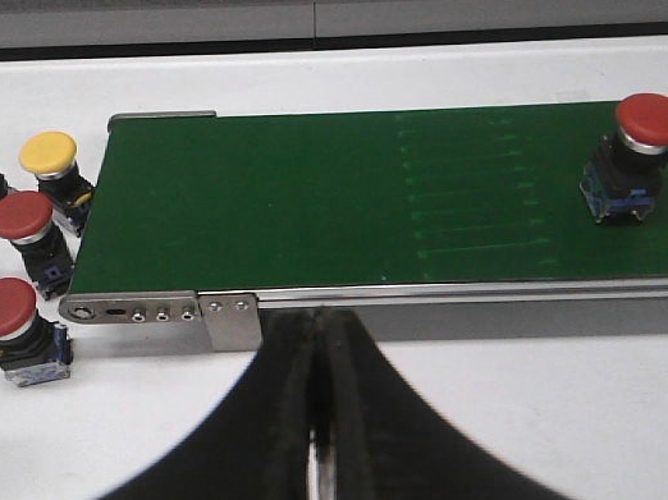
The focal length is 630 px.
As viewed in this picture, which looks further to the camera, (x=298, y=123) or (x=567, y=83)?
(x=567, y=83)

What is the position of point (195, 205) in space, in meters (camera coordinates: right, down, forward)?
(-0.090, -0.029, 0.402)

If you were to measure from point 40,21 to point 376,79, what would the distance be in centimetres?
31.7

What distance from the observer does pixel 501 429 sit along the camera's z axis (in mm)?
390

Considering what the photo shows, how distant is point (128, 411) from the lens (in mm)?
396

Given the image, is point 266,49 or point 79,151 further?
point 266,49

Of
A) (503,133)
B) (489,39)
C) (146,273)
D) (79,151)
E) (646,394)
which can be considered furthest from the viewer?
(489,39)

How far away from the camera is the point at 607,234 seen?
38.7 centimetres

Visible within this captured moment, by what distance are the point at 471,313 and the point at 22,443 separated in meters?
0.30

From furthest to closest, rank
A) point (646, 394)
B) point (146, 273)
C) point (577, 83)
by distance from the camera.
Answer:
point (577, 83)
point (646, 394)
point (146, 273)

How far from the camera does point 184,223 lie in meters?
0.39

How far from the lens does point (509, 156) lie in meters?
0.43

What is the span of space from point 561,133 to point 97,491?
1.223 ft

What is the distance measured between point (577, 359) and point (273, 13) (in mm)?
391

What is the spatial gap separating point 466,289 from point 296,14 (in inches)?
13.21

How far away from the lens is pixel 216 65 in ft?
1.93

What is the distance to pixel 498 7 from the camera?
57.7cm

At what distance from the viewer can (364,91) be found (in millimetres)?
568

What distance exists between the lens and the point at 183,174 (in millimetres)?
419

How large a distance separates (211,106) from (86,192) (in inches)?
6.08

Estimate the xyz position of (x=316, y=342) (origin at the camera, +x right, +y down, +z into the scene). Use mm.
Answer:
(-3, 16, 110)

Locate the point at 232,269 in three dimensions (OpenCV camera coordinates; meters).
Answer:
(-0.061, 0.011, 0.373)
